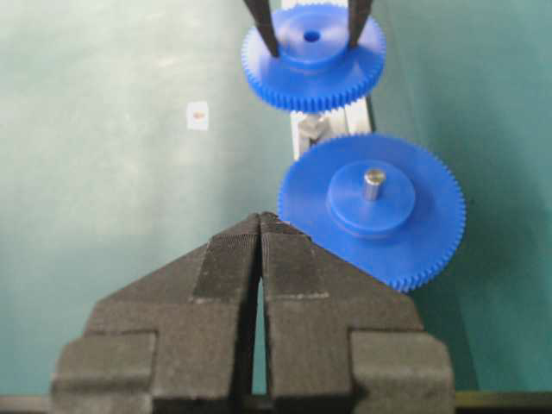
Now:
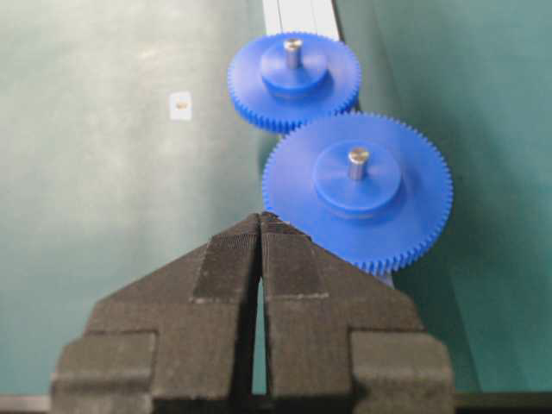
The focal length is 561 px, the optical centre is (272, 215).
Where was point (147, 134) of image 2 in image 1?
[163, 143]
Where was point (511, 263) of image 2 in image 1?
[519, 289]
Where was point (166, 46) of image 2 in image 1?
[185, 55]
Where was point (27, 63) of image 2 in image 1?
[47, 65]
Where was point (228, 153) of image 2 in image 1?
[243, 165]
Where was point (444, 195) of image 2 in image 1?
[457, 219]
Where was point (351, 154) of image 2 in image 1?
[367, 175]
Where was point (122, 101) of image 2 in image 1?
[139, 108]
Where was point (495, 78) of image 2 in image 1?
[510, 103]
